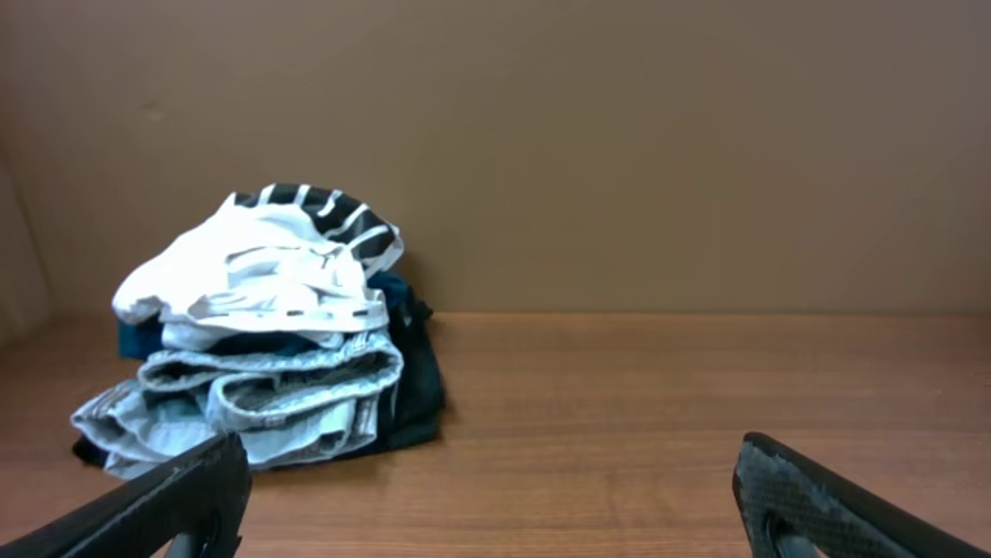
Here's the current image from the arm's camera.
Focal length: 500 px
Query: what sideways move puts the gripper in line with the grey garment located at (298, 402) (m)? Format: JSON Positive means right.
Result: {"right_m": -0.147}
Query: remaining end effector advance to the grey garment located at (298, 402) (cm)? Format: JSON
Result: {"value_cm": 22.3}
